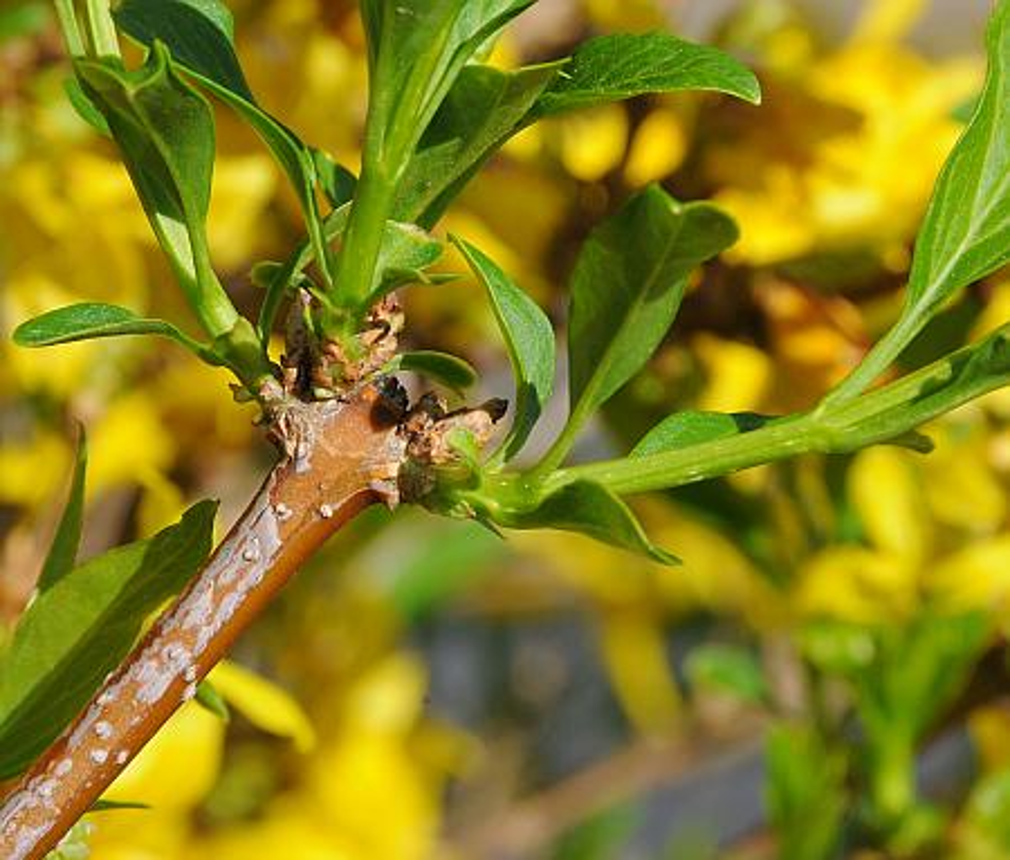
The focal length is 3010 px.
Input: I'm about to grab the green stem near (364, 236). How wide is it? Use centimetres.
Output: about 0.3 centimetres
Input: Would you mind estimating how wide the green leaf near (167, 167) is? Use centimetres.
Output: about 0.8 centimetres
